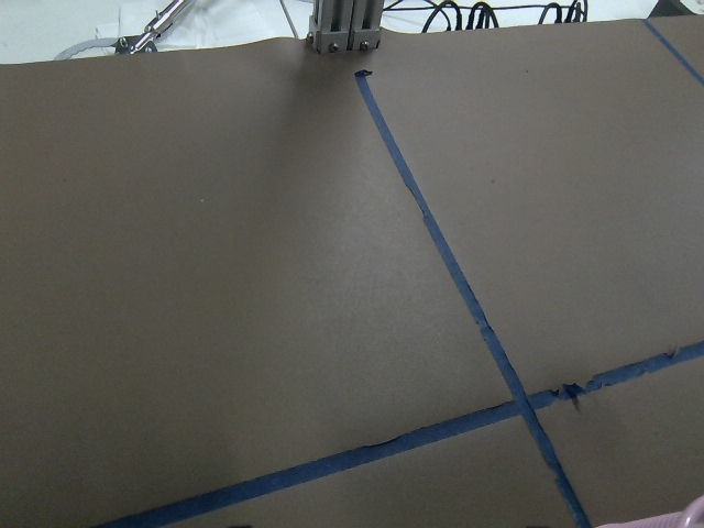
more distant of pixel (696,95) / pixel (32,325): Pixel (696,95).
depth at pixel (668,63): 59.0cm.
depth reading for pixel (585,490): 31.3cm.
